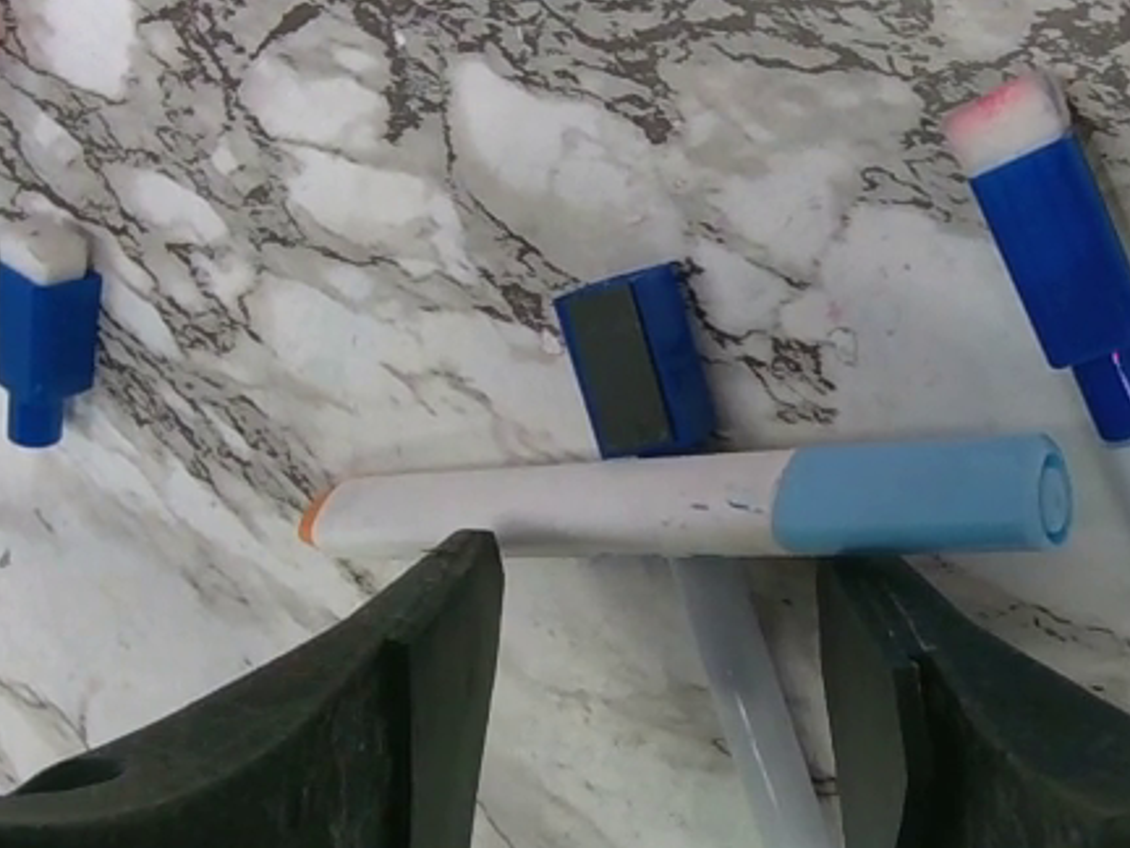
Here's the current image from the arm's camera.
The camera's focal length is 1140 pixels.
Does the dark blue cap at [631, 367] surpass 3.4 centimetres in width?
No
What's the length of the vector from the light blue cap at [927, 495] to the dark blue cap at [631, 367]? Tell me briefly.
Just about 4 centimetres.
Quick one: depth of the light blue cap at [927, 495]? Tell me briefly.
Looks like 12 centimetres.
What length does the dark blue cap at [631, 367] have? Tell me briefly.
It's about 2 centimetres long.
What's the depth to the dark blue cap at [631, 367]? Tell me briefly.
Maybe 14 centimetres.
